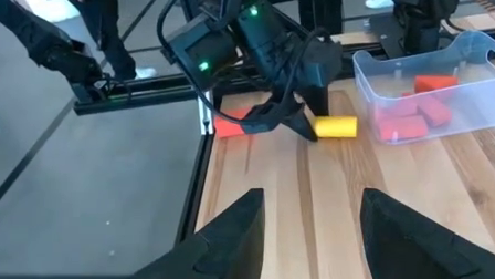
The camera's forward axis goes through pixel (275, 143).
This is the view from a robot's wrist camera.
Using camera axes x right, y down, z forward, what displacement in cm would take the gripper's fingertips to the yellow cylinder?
(6.5, -4.2, 39.0)

